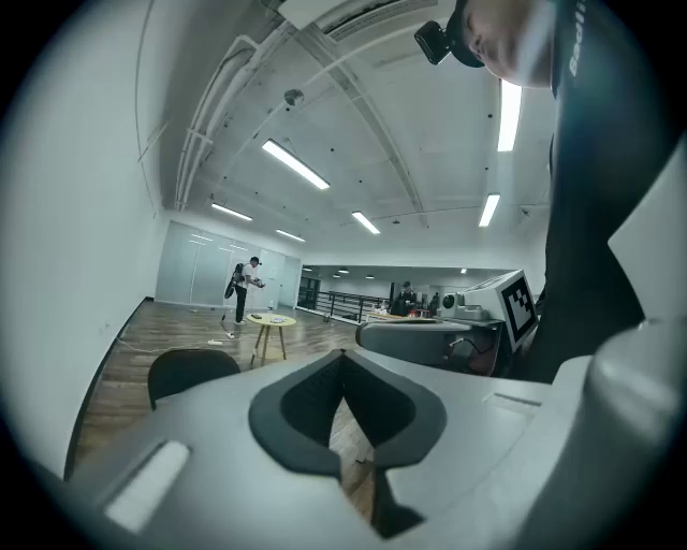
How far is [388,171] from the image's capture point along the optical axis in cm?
286.3

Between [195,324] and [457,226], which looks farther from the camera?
[457,226]

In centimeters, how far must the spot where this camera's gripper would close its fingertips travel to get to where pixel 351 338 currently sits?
395.3

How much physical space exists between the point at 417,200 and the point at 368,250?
2347 mm

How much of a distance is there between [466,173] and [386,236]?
3037 mm

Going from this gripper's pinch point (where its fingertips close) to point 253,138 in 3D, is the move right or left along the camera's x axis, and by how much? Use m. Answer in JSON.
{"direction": "left", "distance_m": 1.172}

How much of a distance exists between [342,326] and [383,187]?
4.047 meters

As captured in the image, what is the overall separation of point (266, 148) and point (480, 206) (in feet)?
14.298

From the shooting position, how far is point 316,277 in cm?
582.0

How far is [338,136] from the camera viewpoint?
89.01 inches

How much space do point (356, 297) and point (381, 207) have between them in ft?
9.239

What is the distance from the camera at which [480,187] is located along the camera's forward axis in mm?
2442

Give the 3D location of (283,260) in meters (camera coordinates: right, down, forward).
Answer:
(-2.174, -0.372, 5.862)

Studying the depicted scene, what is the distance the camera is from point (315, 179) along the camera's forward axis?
7.521ft

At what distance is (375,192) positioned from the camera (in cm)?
360.5

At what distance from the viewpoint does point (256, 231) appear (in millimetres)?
5109

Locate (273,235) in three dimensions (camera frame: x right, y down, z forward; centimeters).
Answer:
(-249.6, -125.5, 556.0)

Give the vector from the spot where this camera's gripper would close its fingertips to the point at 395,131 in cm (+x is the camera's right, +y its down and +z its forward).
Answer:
(76.2, -206.5, 176.0)

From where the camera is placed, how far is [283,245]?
19.185 ft

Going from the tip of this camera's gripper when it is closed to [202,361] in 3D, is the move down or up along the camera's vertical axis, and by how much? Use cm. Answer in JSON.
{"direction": "down", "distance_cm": 35.9}

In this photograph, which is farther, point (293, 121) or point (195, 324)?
point (195, 324)

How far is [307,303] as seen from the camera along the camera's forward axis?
5.571m

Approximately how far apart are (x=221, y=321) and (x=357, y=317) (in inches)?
152.22

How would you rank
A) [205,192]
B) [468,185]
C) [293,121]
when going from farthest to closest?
[205,192] → [468,185] → [293,121]

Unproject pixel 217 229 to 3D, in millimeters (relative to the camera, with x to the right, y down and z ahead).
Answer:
(-3820, -1259, 4194)

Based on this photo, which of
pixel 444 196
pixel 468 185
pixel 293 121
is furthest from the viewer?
pixel 444 196

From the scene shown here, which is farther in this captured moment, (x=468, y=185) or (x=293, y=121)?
(x=468, y=185)
